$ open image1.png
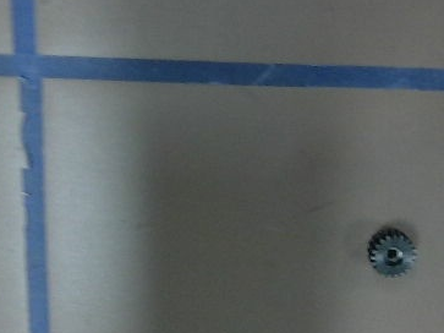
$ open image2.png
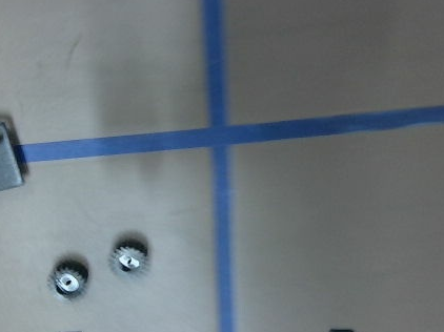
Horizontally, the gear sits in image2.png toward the left.
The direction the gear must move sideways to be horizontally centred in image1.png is left.
